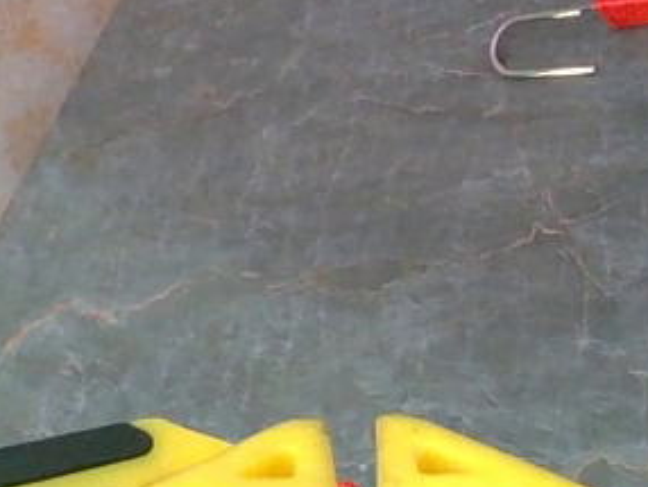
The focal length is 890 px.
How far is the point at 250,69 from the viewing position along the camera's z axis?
539mm

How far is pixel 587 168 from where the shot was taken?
0.36m

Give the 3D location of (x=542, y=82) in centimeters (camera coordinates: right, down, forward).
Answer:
(9.8, -7.2, 38.8)

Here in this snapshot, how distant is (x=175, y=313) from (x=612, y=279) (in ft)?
0.82

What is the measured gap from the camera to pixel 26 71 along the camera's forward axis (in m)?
0.74

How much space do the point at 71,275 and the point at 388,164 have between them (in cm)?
25.0

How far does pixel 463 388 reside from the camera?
361mm

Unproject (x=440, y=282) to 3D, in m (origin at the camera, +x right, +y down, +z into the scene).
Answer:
(0.051, 0.016, 0.387)

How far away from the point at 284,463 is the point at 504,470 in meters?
0.02

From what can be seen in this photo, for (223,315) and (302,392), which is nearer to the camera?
(302,392)

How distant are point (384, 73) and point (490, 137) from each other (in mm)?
86

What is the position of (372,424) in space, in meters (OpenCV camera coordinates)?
(0.021, 0.075, 0.384)

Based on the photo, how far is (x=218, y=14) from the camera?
58.5 centimetres

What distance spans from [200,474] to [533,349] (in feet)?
0.93

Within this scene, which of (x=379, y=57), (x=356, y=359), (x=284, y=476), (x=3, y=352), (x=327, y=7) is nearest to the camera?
(x=284, y=476)

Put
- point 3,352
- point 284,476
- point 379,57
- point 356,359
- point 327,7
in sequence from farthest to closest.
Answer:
point 3,352, point 327,7, point 379,57, point 356,359, point 284,476

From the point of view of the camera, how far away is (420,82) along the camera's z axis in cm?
43.9

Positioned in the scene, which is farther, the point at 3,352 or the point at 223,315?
the point at 3,352

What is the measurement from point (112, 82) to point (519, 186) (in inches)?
14.55

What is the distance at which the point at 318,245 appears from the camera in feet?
1.46

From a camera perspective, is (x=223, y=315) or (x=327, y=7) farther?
(x=327, y=7)

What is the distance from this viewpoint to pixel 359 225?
16.98 inches

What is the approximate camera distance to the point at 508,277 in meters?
0.36
